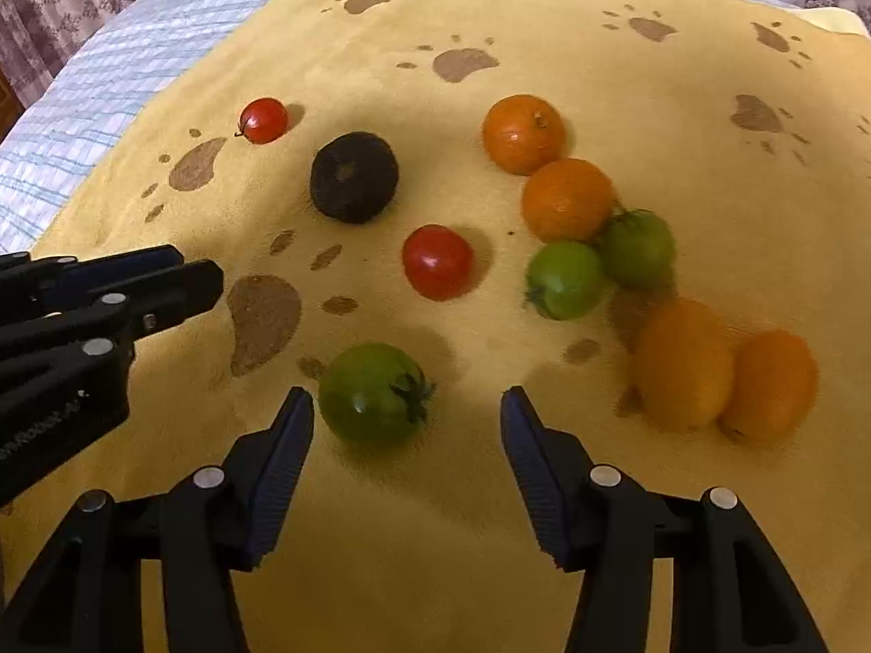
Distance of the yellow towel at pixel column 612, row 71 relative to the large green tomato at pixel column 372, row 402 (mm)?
231 mm
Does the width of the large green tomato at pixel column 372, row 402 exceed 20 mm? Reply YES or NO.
YES
